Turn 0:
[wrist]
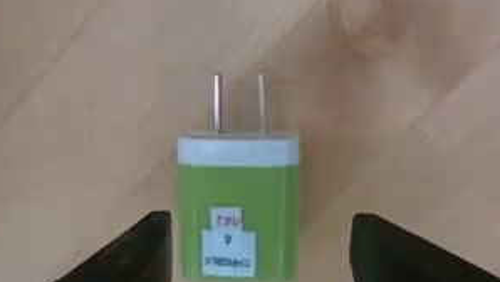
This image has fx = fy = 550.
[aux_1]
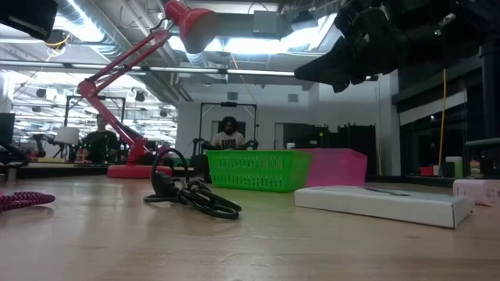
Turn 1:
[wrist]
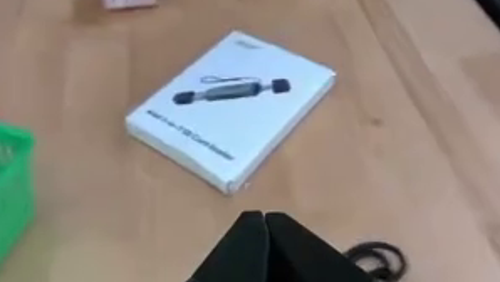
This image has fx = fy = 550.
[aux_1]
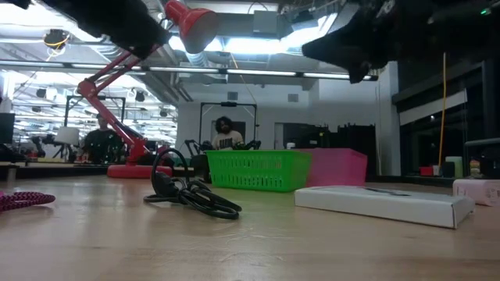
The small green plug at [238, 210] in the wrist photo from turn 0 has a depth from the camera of five inches.
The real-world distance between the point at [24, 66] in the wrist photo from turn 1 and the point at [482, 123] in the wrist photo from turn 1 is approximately thirteen inches.
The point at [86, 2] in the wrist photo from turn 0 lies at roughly six inches from the camera.
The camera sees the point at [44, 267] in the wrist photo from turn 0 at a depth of seven inches.
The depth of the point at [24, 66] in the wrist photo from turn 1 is sixteen inches.
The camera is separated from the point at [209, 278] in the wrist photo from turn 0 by five inches.
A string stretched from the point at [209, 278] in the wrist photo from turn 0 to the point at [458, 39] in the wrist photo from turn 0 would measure four inches.
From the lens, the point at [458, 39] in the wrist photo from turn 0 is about six inches away.
